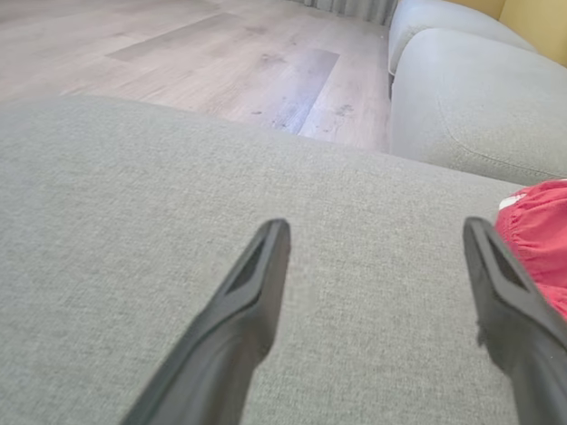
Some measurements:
If you measured straight from point [395, 406] to point [40, 184] with a ruler, what would you get (meters)?
Answer:
0.25
If you measured straight from point [96, 270] to point [298, 129] with a ruler, what would you get (meters)?
Answer:
1.18
If you measured straight from point [14, 51] to point [15, 246] with a ruler, what would you get (meters)?
Answer:
1.54
Find the depth of point [395, 406]. I need it in meters.
Answer:
0.18
Where along the depth axis is point [14, 51], counting from the camera (meters)?
Answer:
1.52
Can you tell me whether point [40, 184] or point [533, 98] is closer to the camera?
Answer:
point [40, 184]
Distance of point [298, 129] from the lens (meters)?
Answer:
1.37
Point [96, 270] — depth (meters)?
Answer:
0.24
